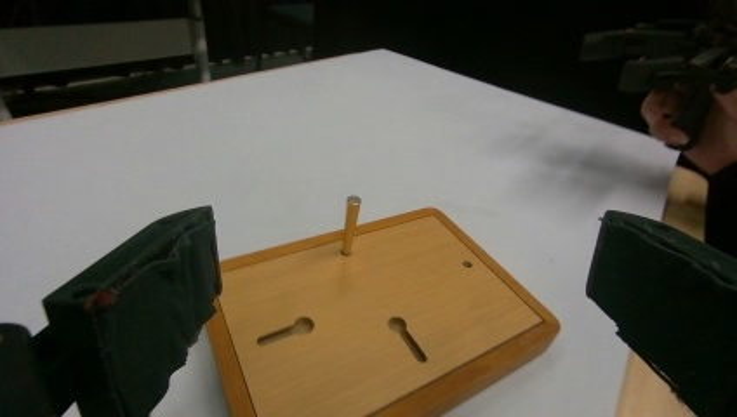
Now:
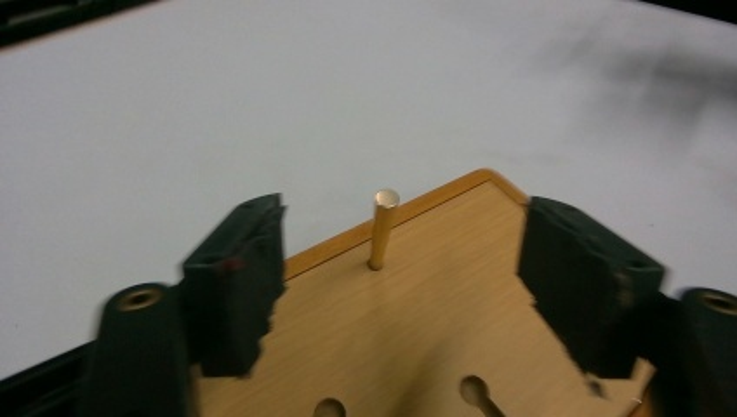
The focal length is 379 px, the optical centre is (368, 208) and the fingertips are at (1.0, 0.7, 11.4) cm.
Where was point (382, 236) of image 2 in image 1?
[350, 229]
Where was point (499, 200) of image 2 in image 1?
[437, 227]
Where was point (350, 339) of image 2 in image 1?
[322, 289]
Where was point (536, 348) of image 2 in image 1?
[444, 308]
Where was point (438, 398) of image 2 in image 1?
[373, 325]
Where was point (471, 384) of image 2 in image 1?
[396, 322]
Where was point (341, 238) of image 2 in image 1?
[326, 236]
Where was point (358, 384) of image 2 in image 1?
[323, 313]
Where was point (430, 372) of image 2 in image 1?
[370, 312]
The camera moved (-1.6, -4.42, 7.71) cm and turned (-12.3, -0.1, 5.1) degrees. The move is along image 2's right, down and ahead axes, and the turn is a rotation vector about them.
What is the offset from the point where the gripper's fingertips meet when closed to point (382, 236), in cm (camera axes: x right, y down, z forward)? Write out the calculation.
Match in image 1: (350, 229)
Lens distortion: small
Corrected for the turn = (350, 229) rotated by (12.3, 0.1, -5.1) degrees = (349, 149)
Disparity in y = 149 - 236 = -87 px
Pixels from centre = 149 - 208 = -59 px
Depth = (focal length × move down - pixels from centre × move ahead) / disparity = (379 × (-4.42) - (-59) × 7.71) / (-87) = (-1675.18 - (-454.89)) / (-87) = -1220.29 / (-87) = 14.0 cm
Right of the camera = (x - centre x) × depth / focal length = (382 - 368) × 14.0 / 379 = 0.5 cm
Down from the camera = (y - centre y) × depth / focal length = (236 - 208) × 14.0 / 379 = 1.0 cm
Offset = (right, down, depth) - fingertips = (0.5, 1.0, 14.0) - (1.0, 0.7, 11.4) = (-0.5, 0.3, 2.6) cm
If I closed now, would that point be between the fingertips? no
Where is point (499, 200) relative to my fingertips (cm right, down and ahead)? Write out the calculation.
Match in image 1: (437, 227)
Lens distortion: small
Corrected for the turn = (437, 227) rotated by (12.3, 0.1, -5.1) degrees = (436, 139)
Disparity in x = 436 - 499 = -63 px
Pixels from centre = 436 - 368 = 68 px
Depth = (focal length × move right - pixels from centre × move ahead) / disparity = (379 × (-1.6) - 68 × 7.71) / (-63) = (-606.4 - 524.28) / (-63) = -1130.68 / (-63) = 17.9 cm
Right of the camera = (x - centre x) × depth / focal length = (499 - 368) × 17.9 / 379 = 6.2 cm
Down from the camera = (y - centre y) × depth / focal length = (200 - 208) × 17.9 / 379 = -0.4 cm
Offset = (right, down, depth) - fingertips = (6.2, -0.4, 17.9) - (1.0, 0.7, 11.4) = (5.2, -1.1, 6.5) cm
If I closed now, would that point be between the fingertips? no
